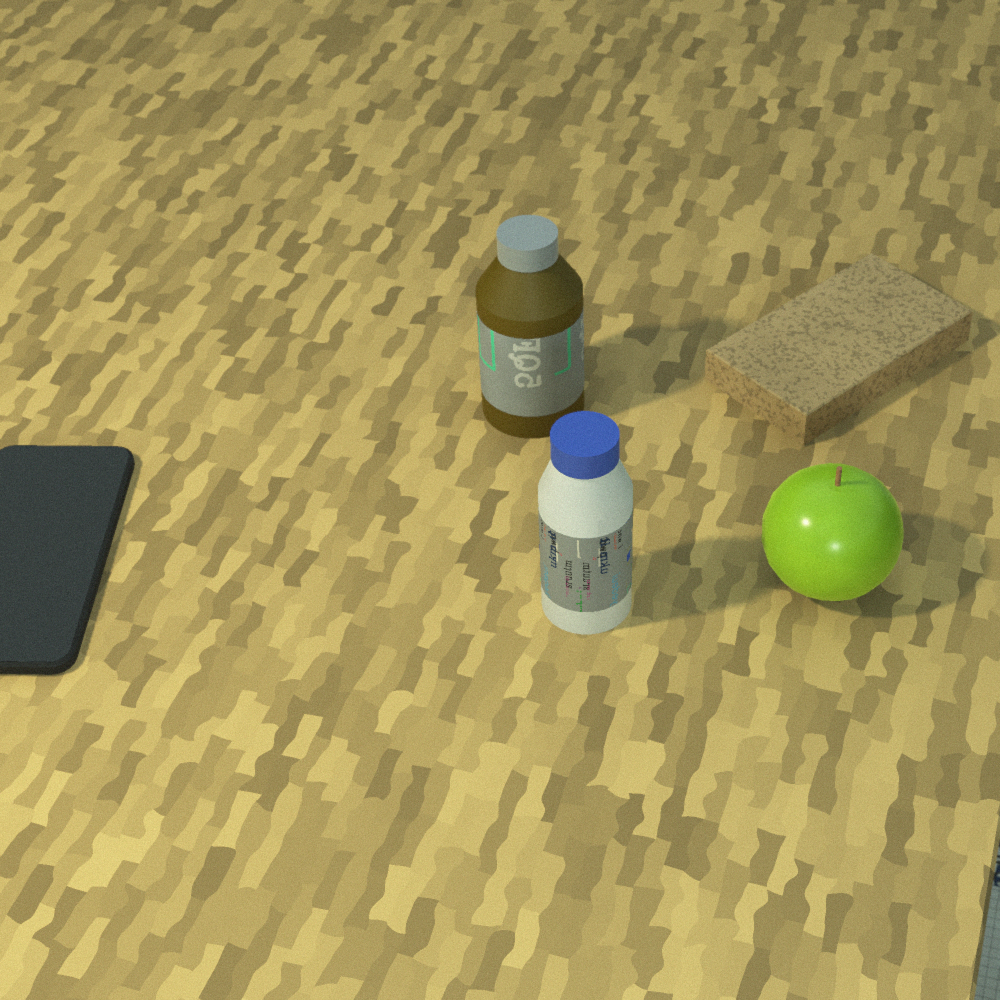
| the bottle at x=585, y=526 z-depth (centimetres) | 80.6 |
| sensor-to-point x=129, y=15 distance (centimetres) | 129.9 |
| point x=634, y=487 z distance from camera (centimetres) | 92.5 |
| point x=825, y=592 depth value (centimetres) | 83.8 |
